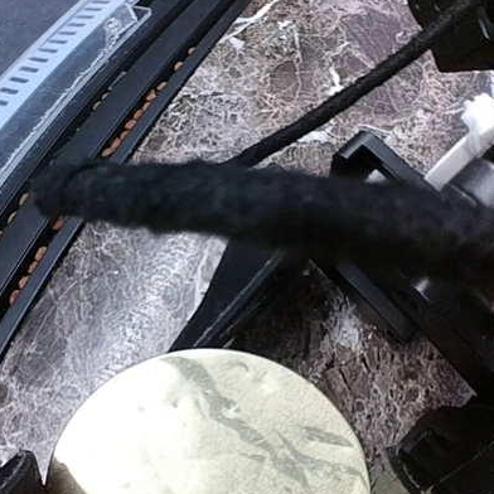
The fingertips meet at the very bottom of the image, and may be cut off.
- in-plane offset from the gripper's centerline to the round tan metal lid (centimetres; positive means right and down): [+0.0, -0.4]
- the round tan metal lid z distance from camera (centimetres): 9.6
